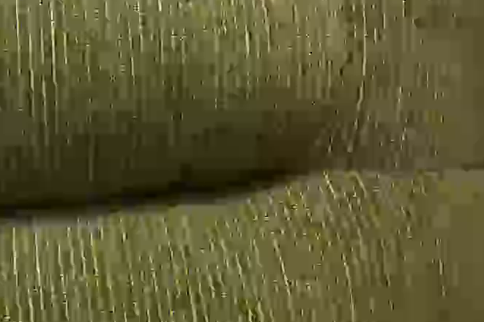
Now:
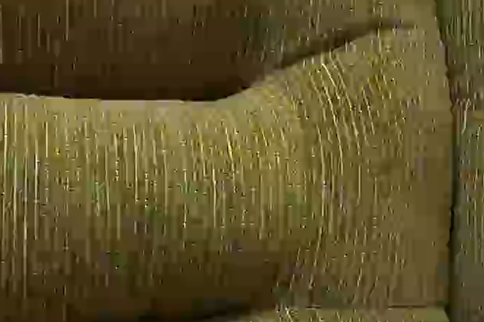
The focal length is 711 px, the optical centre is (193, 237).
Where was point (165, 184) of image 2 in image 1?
[192, 41]
